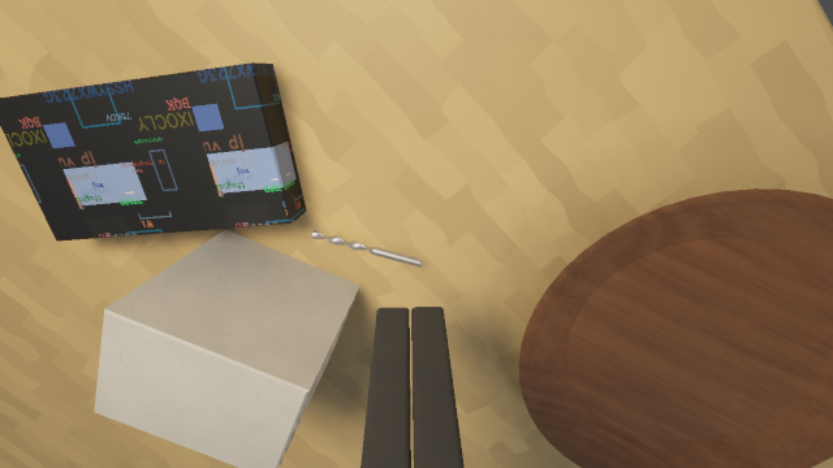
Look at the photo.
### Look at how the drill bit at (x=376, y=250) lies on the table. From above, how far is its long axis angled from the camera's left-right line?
14 degrees

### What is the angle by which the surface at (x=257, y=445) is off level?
0 degrees

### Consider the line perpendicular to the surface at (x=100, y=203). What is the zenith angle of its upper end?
0 degrees

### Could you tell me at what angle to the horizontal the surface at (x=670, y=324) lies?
0 degrees

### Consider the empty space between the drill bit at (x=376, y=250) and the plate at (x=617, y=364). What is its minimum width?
5.7 cm

